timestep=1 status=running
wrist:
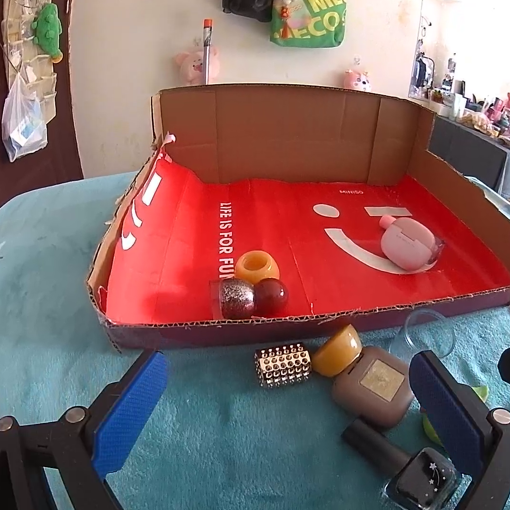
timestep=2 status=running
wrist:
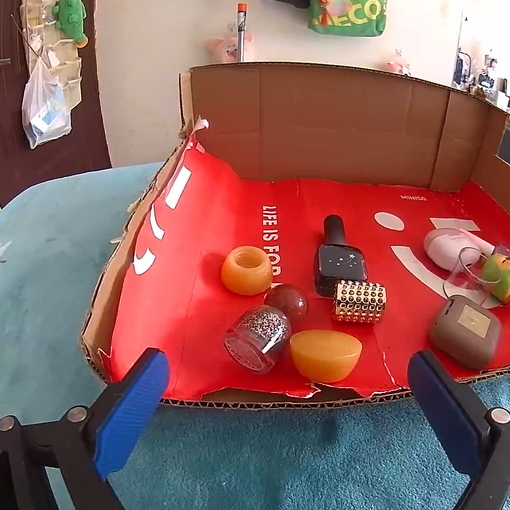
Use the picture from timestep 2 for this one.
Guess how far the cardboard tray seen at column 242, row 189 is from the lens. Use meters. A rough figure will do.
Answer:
About 0.30m
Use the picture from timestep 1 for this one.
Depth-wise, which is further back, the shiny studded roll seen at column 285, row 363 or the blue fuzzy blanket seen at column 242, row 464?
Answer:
The shiny studded roll
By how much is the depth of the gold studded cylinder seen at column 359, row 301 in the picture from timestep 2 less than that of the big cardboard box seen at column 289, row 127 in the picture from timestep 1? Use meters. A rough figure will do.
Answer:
0.17m
